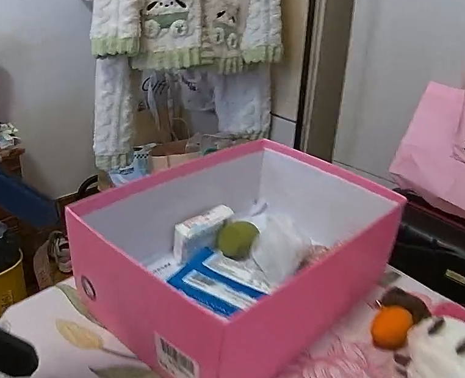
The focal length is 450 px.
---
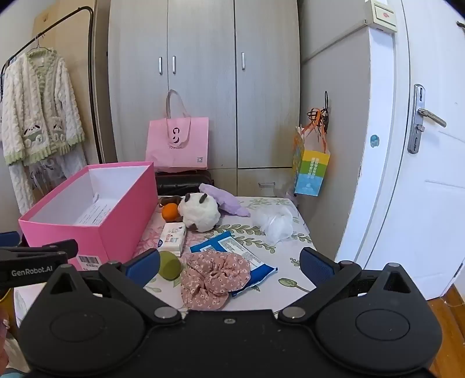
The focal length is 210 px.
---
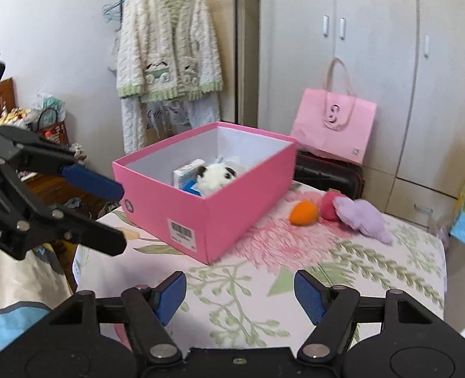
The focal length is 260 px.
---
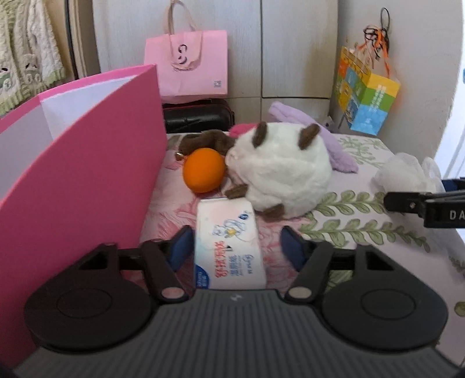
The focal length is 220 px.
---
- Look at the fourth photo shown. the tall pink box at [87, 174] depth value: 9.2 centimeters
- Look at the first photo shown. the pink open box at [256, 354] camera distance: 32.4 centimeters
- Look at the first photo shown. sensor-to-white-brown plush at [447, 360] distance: 32.4 centimeters
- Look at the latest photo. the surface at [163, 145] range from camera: 25.2 centimeters
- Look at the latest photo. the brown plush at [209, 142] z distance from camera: 19.8 centimeters
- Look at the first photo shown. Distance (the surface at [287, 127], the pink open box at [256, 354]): 126.1 centimeters
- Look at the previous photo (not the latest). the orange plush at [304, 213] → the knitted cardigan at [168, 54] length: 106.4 centimeters
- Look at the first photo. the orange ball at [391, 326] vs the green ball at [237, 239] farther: the green ball
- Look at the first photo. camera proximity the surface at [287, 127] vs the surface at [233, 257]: the surface at [233, 257]
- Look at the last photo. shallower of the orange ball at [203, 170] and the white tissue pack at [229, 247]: the white tissue pack
